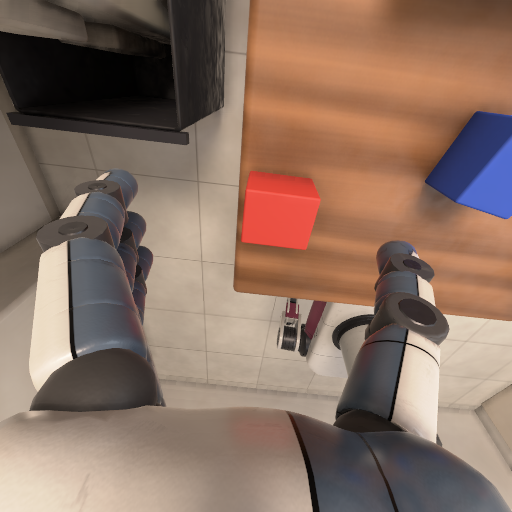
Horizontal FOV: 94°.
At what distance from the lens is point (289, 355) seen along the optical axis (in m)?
1.830

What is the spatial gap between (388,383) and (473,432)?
3.119m

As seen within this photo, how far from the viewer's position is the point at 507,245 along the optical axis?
0.257m

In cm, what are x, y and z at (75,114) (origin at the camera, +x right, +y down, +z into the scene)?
(-35.1, -27.5, 45.9)

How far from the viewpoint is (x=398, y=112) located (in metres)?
0.190

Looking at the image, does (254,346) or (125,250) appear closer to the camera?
(125,250)

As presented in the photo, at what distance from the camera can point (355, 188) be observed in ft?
0.749

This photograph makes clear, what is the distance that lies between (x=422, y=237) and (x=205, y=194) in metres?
0.961

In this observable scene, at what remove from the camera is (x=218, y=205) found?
3.652 ft

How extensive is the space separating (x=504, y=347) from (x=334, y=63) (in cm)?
235.0

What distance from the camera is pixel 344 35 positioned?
0.165 m

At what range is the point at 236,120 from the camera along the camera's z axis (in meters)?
0.901

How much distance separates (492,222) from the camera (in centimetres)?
24.2

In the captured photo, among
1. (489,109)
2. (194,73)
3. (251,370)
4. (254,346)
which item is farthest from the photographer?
(251,370)

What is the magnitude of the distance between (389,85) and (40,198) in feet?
4.574

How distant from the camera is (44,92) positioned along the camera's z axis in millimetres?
500

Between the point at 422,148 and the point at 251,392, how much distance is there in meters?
2.360

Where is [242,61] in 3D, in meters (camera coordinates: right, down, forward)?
(-0.045, -0.655, 0.797)

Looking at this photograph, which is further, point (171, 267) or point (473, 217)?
point (171, 267)

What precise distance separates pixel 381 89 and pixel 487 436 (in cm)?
316.1

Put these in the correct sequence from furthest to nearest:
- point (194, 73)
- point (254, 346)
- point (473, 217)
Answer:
point (254, 346)
point (194, 73)
point (473, 217)

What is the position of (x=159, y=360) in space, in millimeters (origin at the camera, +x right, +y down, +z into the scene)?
(-803, 870, 1969)
